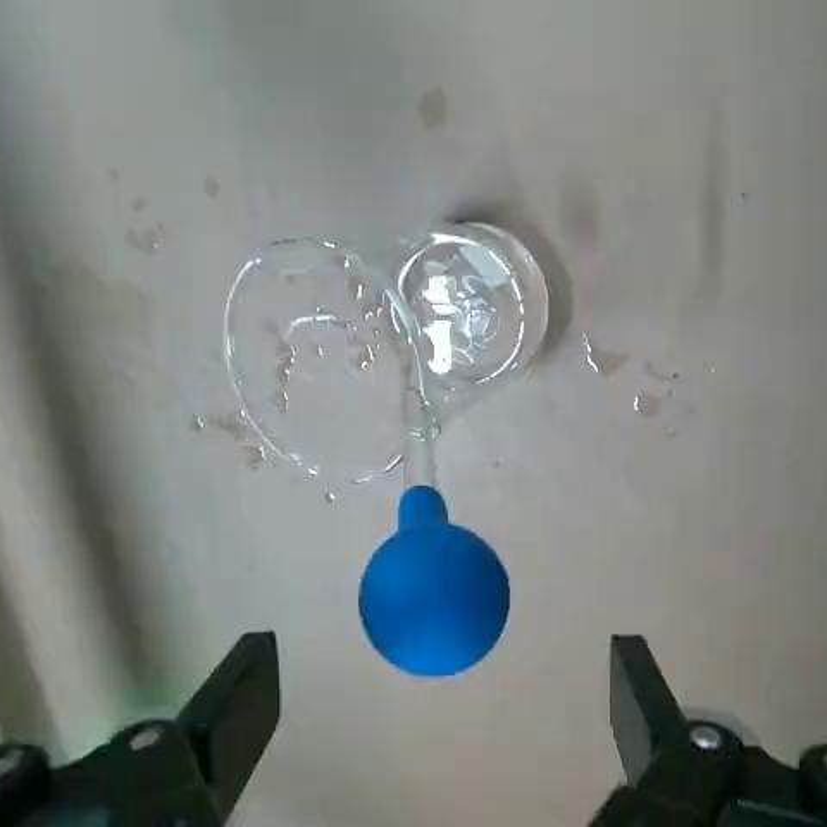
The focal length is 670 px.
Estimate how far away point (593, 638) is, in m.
0.373
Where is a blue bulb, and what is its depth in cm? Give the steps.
Position in the image: (435, 586)
Opposite edges: (399, 667), (469, 531)
Apparent size = √((469 - 399)² + (667 - 531)²) = 153 px
Real size ≈ 3.3 cm
Distance from the camera = focal length × real size / apparent size = 670 × 3.3 / 153 = 14.5 cm
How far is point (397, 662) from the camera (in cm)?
14.6
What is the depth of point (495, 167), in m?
0.311
